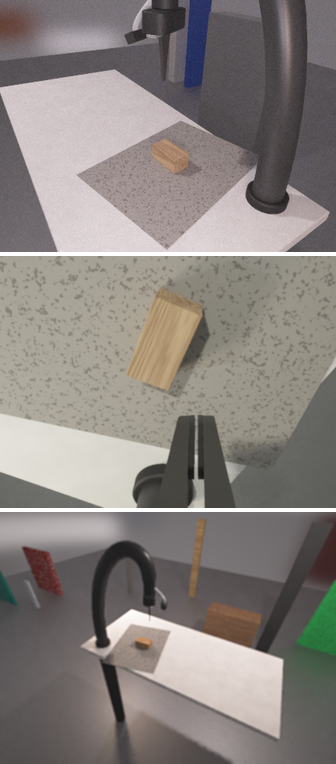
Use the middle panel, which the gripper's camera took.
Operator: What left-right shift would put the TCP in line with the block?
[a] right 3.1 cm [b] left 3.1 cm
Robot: [b]
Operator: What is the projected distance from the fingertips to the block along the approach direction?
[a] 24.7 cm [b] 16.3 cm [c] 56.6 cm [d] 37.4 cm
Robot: [b]
